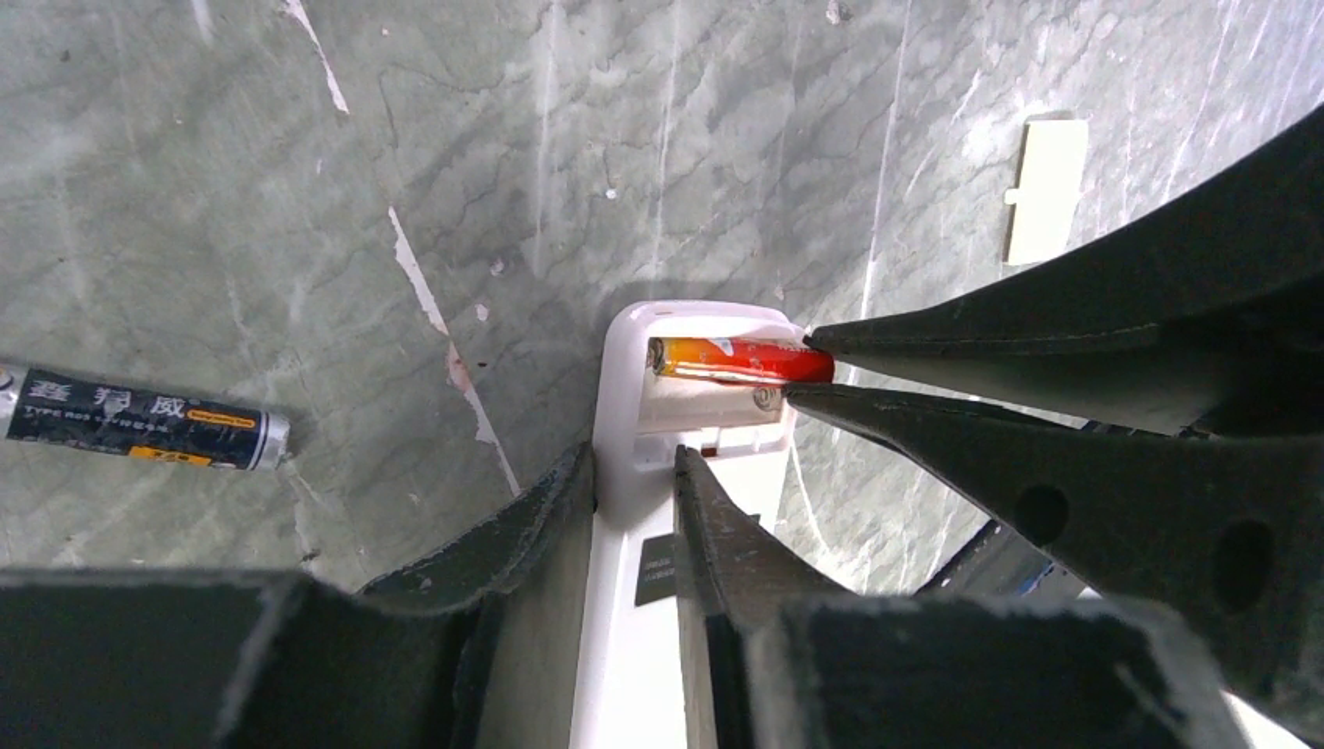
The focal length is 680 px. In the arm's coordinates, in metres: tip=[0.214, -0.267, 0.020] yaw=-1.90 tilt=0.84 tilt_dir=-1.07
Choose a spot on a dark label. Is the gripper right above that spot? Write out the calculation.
Dark label: at (117, 420)
Spot straight below the gripper: (632, 457)
Offset right in the picture: about -0.086 m
Offset up in the picture: about 0.027 m
Picture right, in the arm's axes = (cos(yaw), sin(yaw)) = (cos(-1.90), sin(-1.90)) = (-0.323, -0.946)
Picture up, in the arm's axes = (-sin(yaw), cos(yaw)) = (0.946, -0.323)
Move = offset right * picture right + offset up * picture up = -0.086 * (-0.323, -0.946) + 0.027 * (0.946, -0.323) = (0.053, 0.073) m
Goal = tip + move = (0.214, -0.267) + (0.053, 0.073) = (0.267, -0.194) m
Length of the move = sqrt(0.053^2 + 0.073^2) = 0.090 m
Lined up (within 0.02 m)? 0.090 >= 0.02, so no
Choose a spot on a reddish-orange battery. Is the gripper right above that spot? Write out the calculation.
Reddish-orange battery: at (718, 359)
Spot straight below the gripper: (632, 457)
Offset right in the picture: about 0.018 m
Offset up in the picture: about 0.021 m
Picture right, in the arm's axes = (cos(yaw), sin(yaw)) = (cos(-1.90), sin(-1.90)) = (-0.323, -0.946)
Picture up, in the arm's axes = (-sin(yaw), cos(yaw)) = (0.946, -0.323)
Move = offset right * picture right + offset up * picture up = 0.018 * (-0.323, -0.946) + 0.021 * (0.946, -0.323) = (0.014, -0.024) m
Goal = tip + move = (0.214, -0.267) + (0.014, -0.024) = (0.228, -0.291) m
Length of the move = sqrt(0.014^2 + (-0.024)^2) = 0.028 m
Lined up (within 0.02 m)? 0.028 >= 0.02, so no
